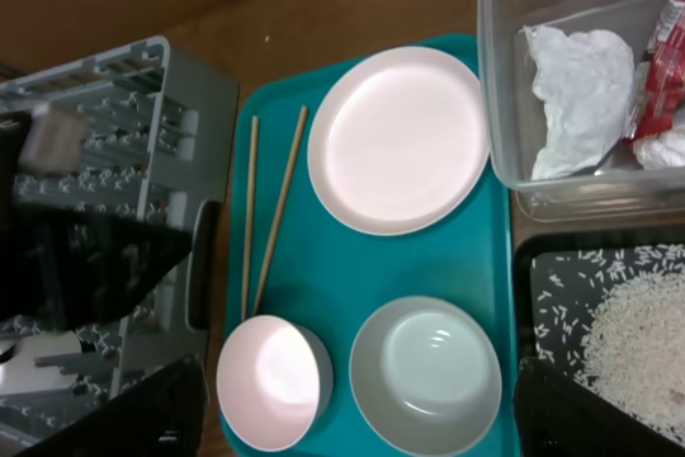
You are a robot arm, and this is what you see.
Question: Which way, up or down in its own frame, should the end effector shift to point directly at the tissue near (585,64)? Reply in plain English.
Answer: Move the gripper up.

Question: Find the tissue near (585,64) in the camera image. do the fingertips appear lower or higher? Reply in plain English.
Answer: The fingertips are lower in the camera image.

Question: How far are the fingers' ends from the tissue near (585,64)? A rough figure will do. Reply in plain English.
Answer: About 32 cm.

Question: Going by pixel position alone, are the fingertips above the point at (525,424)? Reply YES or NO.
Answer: YES.

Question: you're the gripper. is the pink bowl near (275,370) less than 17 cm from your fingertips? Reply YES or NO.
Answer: NO.

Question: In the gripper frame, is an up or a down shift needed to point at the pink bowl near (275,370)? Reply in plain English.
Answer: It's down.

